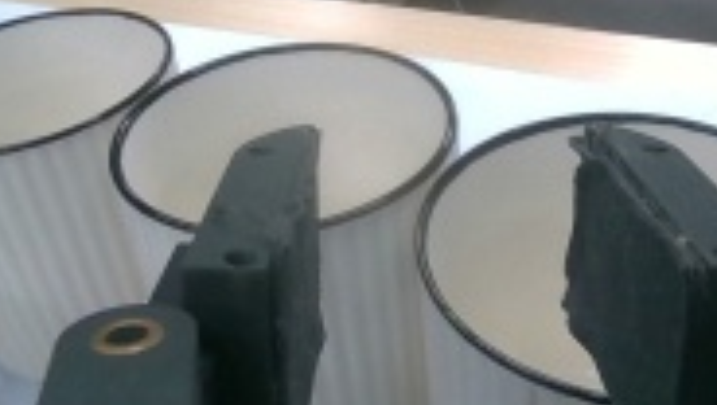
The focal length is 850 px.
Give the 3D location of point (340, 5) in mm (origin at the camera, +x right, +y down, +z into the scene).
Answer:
(-11, -128, 544)

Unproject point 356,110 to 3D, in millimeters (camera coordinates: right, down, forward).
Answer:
(0, -27, 246)

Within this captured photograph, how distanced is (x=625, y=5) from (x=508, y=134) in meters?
1.90

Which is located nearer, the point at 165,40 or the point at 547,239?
the point at 547,239

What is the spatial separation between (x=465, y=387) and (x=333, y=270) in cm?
4.1

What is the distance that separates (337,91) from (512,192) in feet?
0.22

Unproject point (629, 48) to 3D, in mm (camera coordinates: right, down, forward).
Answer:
(151, -86, 463)

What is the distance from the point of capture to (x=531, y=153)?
0.20 metres

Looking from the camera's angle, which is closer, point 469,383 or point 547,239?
point 469,383

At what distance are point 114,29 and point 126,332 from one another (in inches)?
9.14

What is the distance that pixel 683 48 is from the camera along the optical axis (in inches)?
18.01

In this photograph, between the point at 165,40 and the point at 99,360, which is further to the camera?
the point at 165,40

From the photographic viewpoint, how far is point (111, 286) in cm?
25.1

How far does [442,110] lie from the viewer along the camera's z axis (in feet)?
0.71

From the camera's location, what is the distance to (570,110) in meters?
0.38

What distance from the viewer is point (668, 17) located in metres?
1.88

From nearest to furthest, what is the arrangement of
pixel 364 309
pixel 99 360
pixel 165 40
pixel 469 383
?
pixel 99 360
pixel 469 383
pixel 364 309
pixel 165 40

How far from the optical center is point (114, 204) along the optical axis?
0.777 feet

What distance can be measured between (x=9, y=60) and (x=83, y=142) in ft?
0.27

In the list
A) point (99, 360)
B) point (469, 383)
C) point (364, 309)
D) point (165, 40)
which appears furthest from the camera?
point (165, 40)

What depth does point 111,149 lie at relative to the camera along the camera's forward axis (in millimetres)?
211

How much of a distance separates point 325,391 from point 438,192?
60 mm

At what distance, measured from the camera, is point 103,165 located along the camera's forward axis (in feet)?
0.75
